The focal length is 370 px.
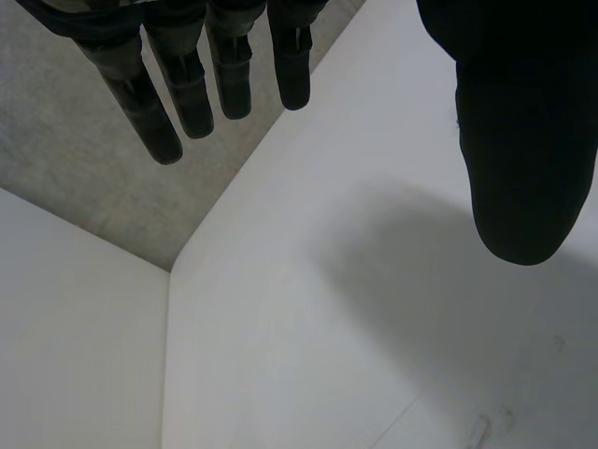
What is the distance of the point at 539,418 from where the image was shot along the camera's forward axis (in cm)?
13.2

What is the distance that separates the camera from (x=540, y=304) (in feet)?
0.50

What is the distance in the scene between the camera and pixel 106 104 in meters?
0.56

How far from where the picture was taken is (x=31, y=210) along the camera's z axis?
0.56m

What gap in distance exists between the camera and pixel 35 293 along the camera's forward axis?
428 mm

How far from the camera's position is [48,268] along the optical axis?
1.563 feet

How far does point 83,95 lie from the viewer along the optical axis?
0.55 meters

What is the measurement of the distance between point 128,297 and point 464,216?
0.49m

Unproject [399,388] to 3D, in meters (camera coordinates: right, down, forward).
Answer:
(0.049, 0.080, 0.181)

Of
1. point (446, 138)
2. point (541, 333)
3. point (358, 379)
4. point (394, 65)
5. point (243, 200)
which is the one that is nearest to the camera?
point (541, 333)

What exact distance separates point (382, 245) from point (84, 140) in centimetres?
53.4

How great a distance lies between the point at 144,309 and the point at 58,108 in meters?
0.33

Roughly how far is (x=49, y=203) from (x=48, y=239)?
0.10 m

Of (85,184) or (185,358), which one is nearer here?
(185,358)

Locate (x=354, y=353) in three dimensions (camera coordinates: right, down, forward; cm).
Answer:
(3.2, 7.4, 21.7)

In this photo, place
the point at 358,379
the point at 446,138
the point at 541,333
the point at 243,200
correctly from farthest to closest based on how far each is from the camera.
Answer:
the point at 243,200, the point at 446,138, the point at 358,379, the point at 541,333

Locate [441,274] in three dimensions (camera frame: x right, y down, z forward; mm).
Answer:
(76, 25, 198)

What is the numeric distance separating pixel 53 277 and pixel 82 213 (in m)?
0.18

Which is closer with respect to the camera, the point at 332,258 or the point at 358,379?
the point at 358,379

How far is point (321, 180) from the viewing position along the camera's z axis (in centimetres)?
37.2

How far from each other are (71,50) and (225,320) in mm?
457

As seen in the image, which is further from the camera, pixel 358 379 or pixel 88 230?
pixel 88 230

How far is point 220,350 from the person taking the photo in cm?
35.9
